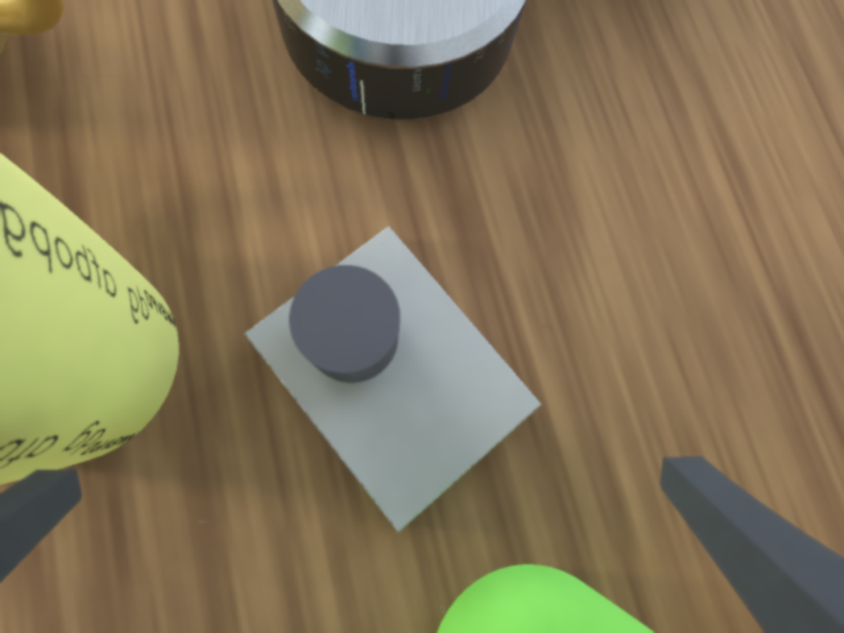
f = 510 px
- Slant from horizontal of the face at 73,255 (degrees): 87 degrees
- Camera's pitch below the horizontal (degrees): 77 degrees
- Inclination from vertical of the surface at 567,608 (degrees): 1 degree
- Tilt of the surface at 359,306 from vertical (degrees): 90 degrees
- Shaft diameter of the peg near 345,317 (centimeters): 2.7 centimetres
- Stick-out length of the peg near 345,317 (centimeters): 2.6 centimetres
